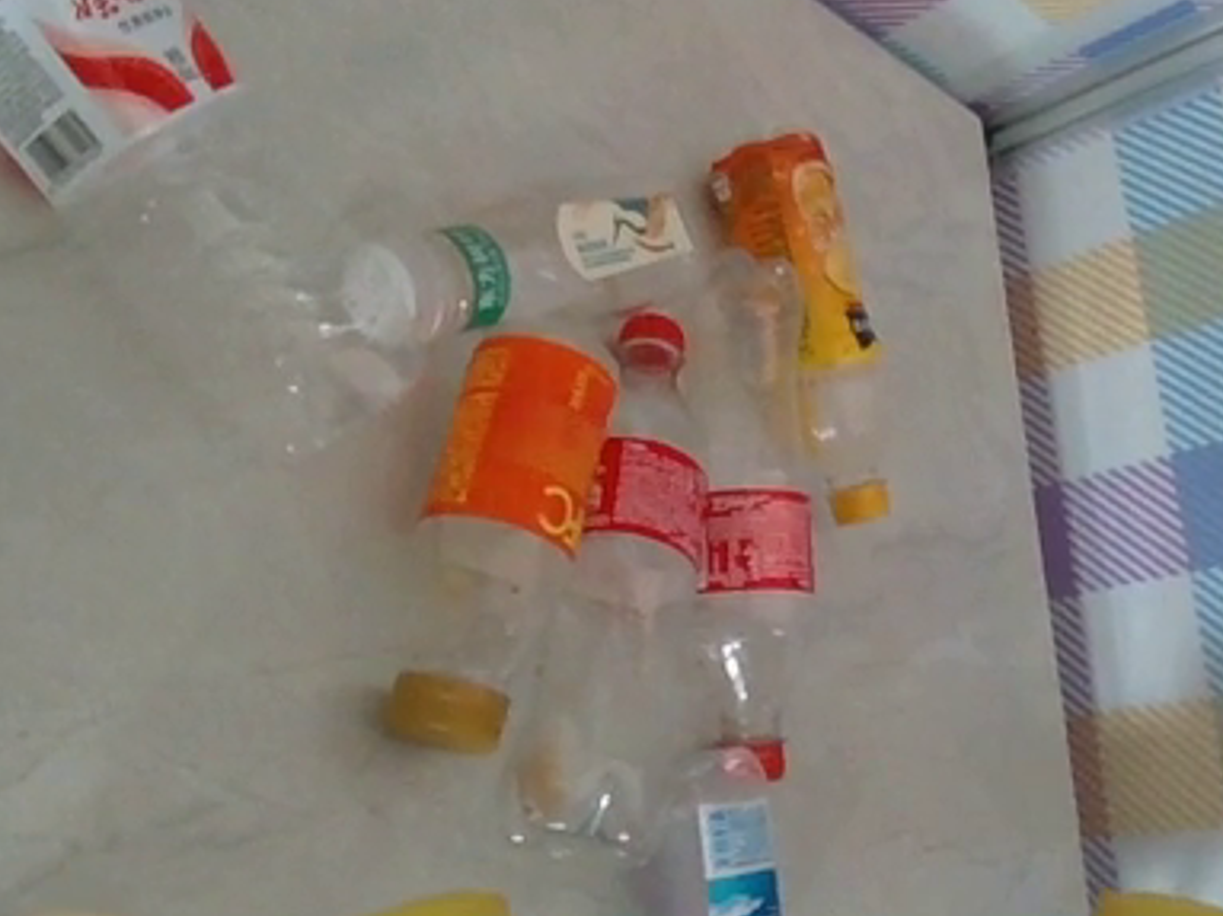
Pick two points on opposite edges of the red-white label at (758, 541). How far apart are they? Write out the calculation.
Physical size ≈ 4.4 cm
Edge pixels: (758, 489), (758, 588)
Size in the image = 588 - 489 = 99 px
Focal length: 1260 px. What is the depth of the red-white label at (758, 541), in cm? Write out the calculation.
Depth = focal length × physical size / size in the image = 1260 × 4.4 / 99 = 56.0 cm
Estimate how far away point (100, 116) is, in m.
0.355
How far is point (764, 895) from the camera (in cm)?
49.4
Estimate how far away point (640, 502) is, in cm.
49.7
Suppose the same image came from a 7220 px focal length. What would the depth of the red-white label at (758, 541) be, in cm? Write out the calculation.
Depth = focal length × physical size / size in the image = 7220 × 4.4 / 99 = 320.9 cm
